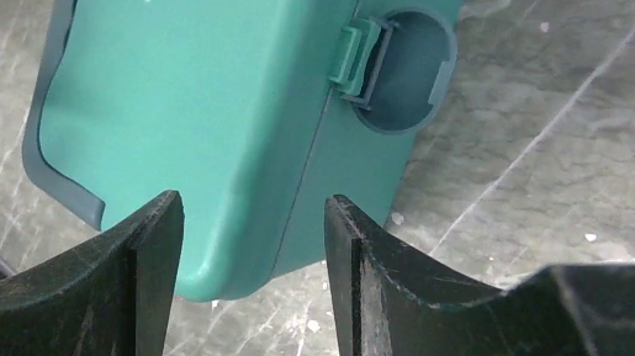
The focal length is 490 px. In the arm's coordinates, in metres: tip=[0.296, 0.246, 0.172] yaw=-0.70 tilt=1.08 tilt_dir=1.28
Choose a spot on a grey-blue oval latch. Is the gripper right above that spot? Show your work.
Grey-blue oval latch: at (395, 62)
Going straight down, the gripper lands at: (433, 185)
Offset right in the image ≈ 0.020 m (as if seen from straight overhead; perspective puts the point's pixel left of the landing spot)
Offset up in the image ≈ 0.049 m
Image right, in the arm's axes = (cos(yaw), sin(yaw)) = (cos(-0.70), sin(-0.70)) = (0.765, -0.644)
Image up, in the arm's axes = (-sin(yaw), cos(yaw)) = (0.644, 0.765)
Move = offset right × image right + offset up × image up = 0.020 × (0.765, -0.644) + 0.049 × (0.644, 0.765) = (0.047, 0.025) m
Goal = tip + move = (0.296, 0.246) + (0.047, 0.025) = (0.343, 0.271) m
Length of the move = √(0.047² + 0.025²) = 0.053 m
Lined up (within 0.02 m)? 0.053 ≥ 0.02, so no
